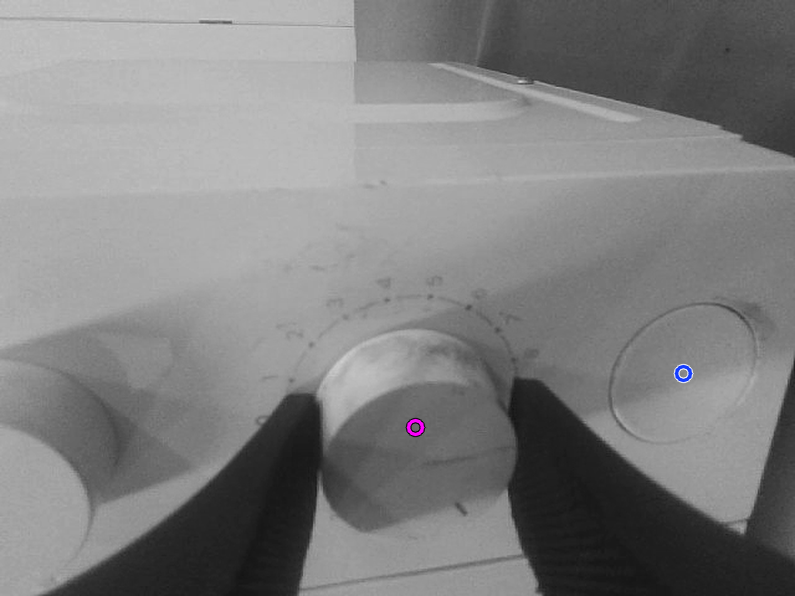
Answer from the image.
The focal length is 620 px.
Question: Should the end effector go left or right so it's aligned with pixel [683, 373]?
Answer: right

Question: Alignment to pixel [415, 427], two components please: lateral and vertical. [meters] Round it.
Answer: 0.00 to the right / 0.01 up

